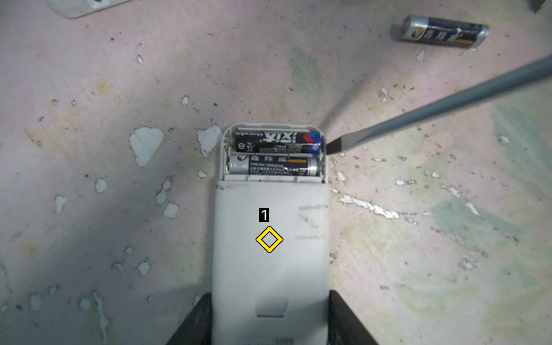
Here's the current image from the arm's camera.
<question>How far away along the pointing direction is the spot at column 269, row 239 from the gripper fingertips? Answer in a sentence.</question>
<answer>Ignoring sideways offset, the spot at column 269, row 239 is ahead of the fingertips along the gripper's pointing direction by 0.6 centimetres.</answer>
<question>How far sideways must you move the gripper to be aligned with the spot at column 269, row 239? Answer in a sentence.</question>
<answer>The lateral offset of the spot at column 269, row 239 from the gripper fingertips is 0.1 centimetres right.</answer>
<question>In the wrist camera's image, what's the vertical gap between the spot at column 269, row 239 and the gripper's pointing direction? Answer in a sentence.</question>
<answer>The up/down offset of the spot at column 269, row 239 from the tool axis, in the end effector's frame, is 3.0 centimetres up.</answer>
